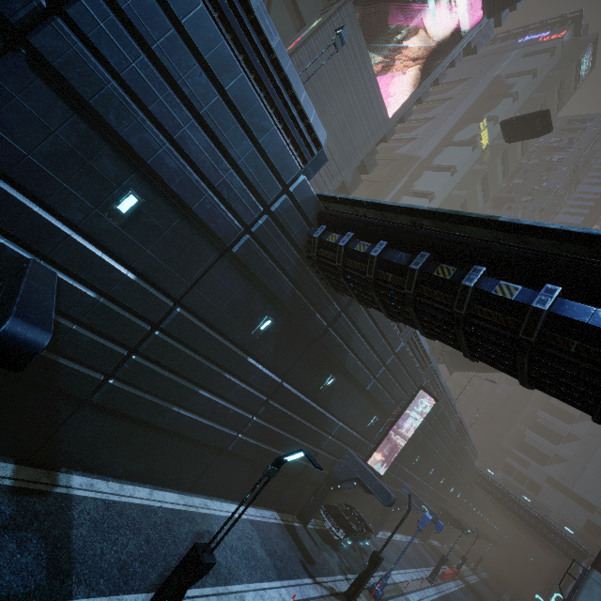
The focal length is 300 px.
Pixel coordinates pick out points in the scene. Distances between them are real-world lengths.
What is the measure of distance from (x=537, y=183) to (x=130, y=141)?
3117 inches

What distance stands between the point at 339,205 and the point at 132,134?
6348 millimetres

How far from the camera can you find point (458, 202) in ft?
153

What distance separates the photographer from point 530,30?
58562 millimetres

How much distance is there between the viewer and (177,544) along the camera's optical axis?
32.4 ft

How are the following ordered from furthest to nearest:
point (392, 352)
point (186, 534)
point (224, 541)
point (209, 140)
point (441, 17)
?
point (441, 17), point (392, 352), point (224, 541), point (186, 534), point (209, 140)

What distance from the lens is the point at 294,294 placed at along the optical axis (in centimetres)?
1171

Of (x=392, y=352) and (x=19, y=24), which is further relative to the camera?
(x=392, y=352)

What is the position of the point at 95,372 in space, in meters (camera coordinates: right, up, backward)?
(-5.84, -2.05, -8.55)

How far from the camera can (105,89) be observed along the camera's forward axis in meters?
6.55

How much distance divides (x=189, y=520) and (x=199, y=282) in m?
8.97

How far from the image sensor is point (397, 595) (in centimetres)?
1894

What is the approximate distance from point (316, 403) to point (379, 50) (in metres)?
48.6

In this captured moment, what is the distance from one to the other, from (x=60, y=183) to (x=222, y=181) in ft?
12.3

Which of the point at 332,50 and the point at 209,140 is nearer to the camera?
the point at 209,140

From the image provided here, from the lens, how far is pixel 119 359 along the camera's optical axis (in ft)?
28.7

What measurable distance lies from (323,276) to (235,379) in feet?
17.1

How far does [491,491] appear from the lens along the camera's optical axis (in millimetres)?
42156

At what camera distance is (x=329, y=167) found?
78.1 ft

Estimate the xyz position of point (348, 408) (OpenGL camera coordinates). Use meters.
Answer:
(2.81, -6.30, -17.45)

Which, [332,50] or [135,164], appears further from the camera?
[332,50]

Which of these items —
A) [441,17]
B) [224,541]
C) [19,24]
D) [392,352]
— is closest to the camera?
[19,24]

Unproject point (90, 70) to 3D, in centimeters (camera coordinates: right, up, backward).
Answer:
(-441, 482, -631)
